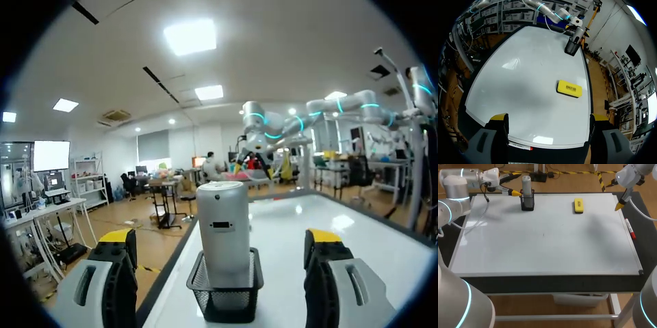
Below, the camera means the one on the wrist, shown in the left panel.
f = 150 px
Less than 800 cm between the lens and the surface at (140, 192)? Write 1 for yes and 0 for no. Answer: 1
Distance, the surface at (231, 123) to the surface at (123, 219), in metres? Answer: Approximately 4.598 m.
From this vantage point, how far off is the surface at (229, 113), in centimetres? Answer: Approximately 447.1 cm.
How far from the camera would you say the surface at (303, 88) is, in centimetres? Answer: Approximately 281.8 cm.
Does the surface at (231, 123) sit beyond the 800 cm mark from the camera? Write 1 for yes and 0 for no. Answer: 0
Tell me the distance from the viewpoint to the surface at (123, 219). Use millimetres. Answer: Approximately 2390 mm.
